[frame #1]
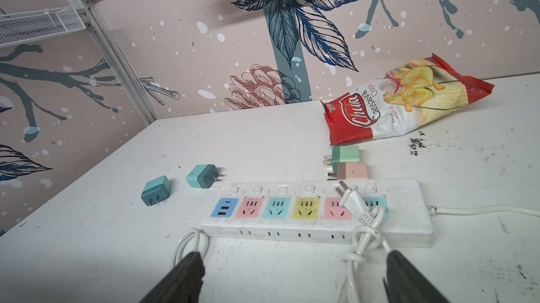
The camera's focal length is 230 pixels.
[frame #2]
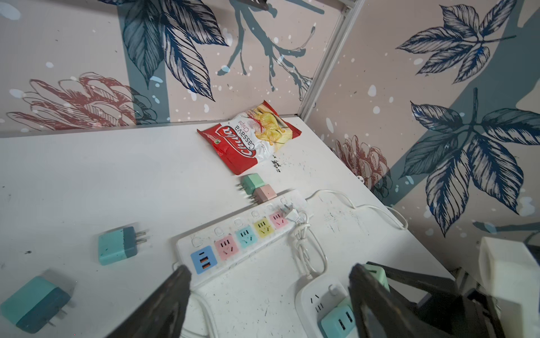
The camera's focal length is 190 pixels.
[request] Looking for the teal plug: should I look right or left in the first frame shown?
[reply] left
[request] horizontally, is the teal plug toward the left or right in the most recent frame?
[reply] left
